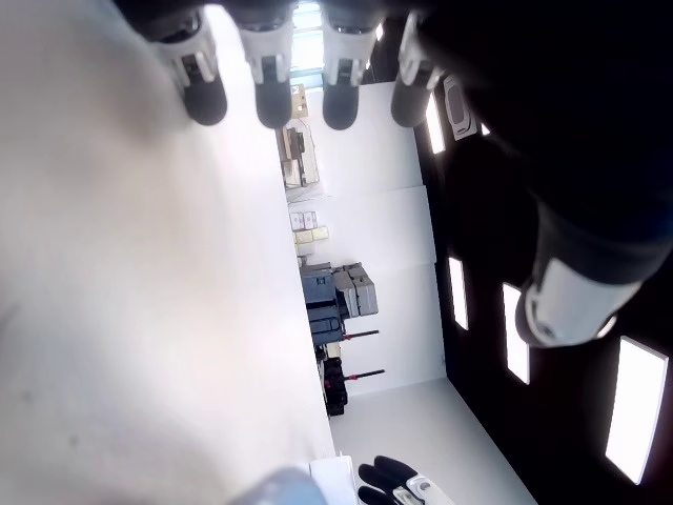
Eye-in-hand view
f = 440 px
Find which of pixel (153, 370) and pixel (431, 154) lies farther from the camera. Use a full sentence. Checking pixel (153, 370) against pixel (431, 154), the farther from the camera turns out to be pixel (431, 154).
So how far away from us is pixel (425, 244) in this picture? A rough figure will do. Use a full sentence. Pixel (425, 244) lies at roughly 3.7 metres from the camera.
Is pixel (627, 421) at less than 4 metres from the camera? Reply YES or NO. YES
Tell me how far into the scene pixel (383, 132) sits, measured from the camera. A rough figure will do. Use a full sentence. The scene depth at pixel (383, 132) is 3.4 metres.
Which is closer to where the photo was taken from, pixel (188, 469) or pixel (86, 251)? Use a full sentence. Checking pixel (188, 469) against pixel (86, 251), the one with less depth is pixel (86, 251).
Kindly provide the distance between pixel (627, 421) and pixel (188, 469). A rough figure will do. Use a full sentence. Between pixel (627, 421) and pixel (188, 469), the distance is 2.4 metres.
